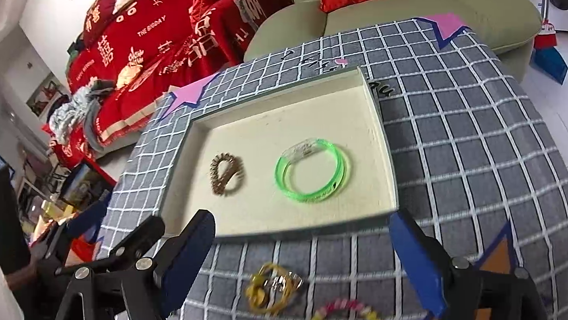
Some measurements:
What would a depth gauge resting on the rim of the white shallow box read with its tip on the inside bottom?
29 mm
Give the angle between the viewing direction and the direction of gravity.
43°
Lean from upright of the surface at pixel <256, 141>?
89°
